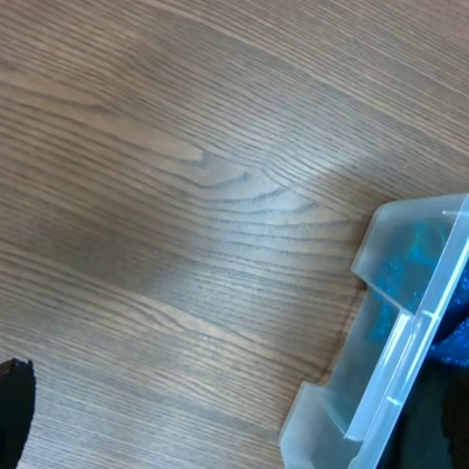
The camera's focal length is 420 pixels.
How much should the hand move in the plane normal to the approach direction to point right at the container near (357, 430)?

68mm right / 131mm down

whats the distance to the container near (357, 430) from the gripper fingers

176mm

